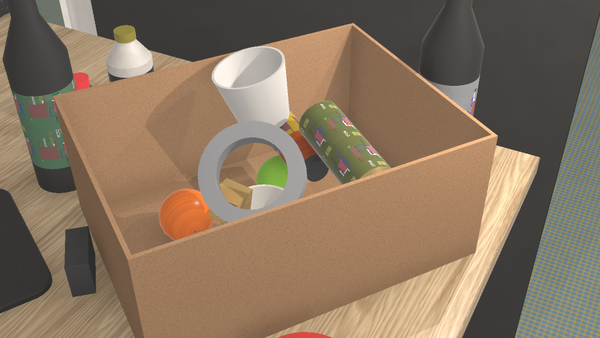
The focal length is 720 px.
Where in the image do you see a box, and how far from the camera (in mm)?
[80, 261], 793 mm

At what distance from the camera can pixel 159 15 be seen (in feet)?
5.06

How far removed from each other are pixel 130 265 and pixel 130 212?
309 millimetres

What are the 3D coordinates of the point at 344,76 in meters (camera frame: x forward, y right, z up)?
(1.014, 0.062, 0.130)

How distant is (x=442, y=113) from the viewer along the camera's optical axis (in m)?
0.84

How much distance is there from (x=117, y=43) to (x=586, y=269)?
144.6 centimetres

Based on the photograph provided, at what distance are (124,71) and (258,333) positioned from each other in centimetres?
45.7

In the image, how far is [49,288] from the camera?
32.51 inches

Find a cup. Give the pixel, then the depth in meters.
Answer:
(258, 96), 0.832 meters

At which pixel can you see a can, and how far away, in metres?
[339,143], 0.793 metres

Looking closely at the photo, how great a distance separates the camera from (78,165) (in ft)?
2.59

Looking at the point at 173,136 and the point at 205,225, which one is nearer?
the point at 205,225

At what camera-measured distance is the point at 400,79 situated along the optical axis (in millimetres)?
899

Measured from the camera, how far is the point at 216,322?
718mm

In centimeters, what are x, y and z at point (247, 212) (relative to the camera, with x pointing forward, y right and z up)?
(73.9, -5.4, -4.4)

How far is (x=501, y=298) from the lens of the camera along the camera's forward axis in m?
1.51

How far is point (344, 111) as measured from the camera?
105.1 centimetres

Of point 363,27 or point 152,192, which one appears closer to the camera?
point 152,192

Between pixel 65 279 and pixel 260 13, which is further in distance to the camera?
pixel 260 13

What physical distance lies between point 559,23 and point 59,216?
31.50 inches
